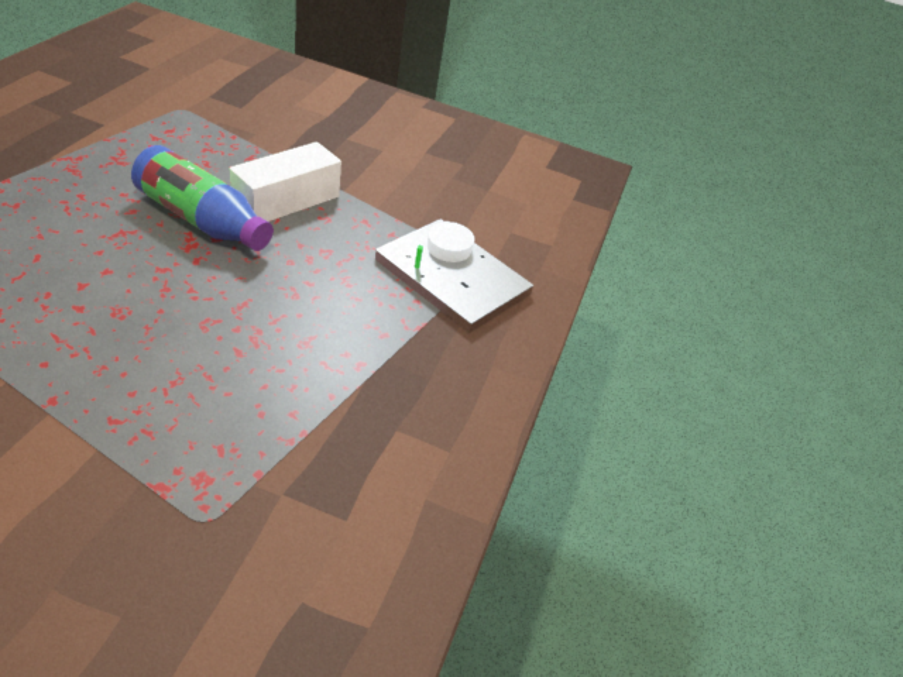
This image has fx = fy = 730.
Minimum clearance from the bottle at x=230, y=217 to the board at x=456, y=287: 99 mm
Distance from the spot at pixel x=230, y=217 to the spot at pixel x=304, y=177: 99 mm
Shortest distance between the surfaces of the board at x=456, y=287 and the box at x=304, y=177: 103 mm
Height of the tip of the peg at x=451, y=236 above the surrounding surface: 15 mm
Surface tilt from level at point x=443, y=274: 1°
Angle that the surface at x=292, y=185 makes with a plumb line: 1°
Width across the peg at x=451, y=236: 46 mm
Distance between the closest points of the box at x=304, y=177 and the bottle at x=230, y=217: 5 mm
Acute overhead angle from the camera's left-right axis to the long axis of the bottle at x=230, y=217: 35°
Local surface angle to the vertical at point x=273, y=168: 90°
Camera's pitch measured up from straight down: 46°
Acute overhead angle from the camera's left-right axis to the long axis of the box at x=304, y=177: 43°
